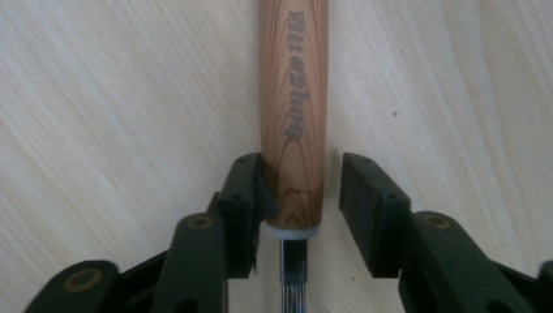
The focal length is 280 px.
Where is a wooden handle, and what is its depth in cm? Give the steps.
Position in the image: (294, 18)
Edge pixels: (261, 115), (325, 115)
Span in the image = 325 - 261 = 64 px
Physical span ≈ 2.0 cm
Distance from the camera = focal length * physical span / span in the image = 280 * 2.0 / 64 = 8.8 cm
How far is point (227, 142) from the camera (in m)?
0.115
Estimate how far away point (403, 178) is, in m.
0.117
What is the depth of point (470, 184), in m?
0.117
